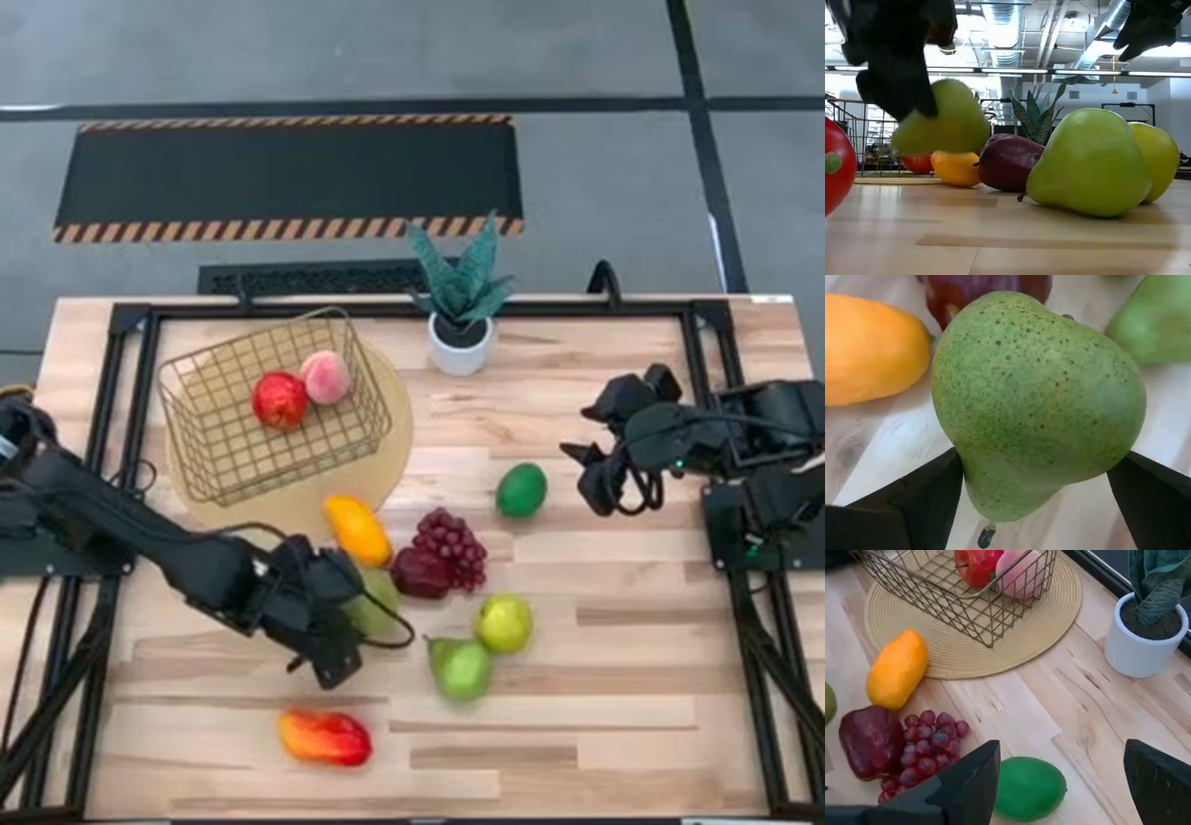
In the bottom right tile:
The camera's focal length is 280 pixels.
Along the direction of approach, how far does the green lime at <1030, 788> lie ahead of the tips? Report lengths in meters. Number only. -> 0.125
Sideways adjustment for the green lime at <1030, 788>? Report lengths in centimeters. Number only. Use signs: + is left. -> 1.6
